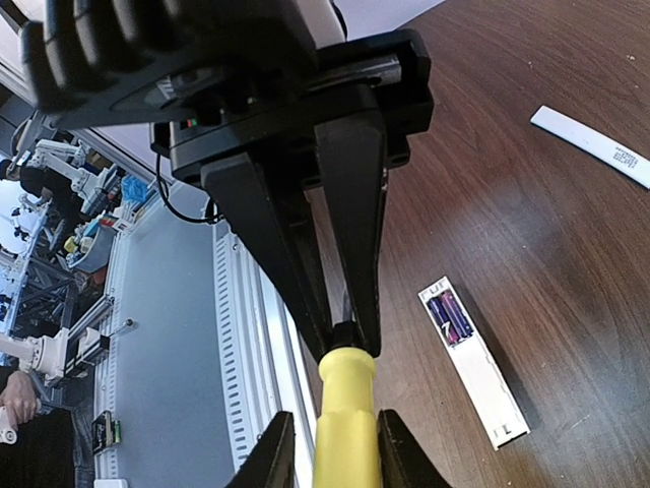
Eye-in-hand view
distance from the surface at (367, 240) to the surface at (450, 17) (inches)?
About 22.5 in.
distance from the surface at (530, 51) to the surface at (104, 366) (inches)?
About 37.7 in.
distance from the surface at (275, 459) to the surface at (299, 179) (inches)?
About 3.5 in.
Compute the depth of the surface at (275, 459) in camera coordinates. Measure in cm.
About 6.7 cm.
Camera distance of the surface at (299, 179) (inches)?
About 4.7 in.
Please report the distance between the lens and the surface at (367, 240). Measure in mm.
About 102 mm.
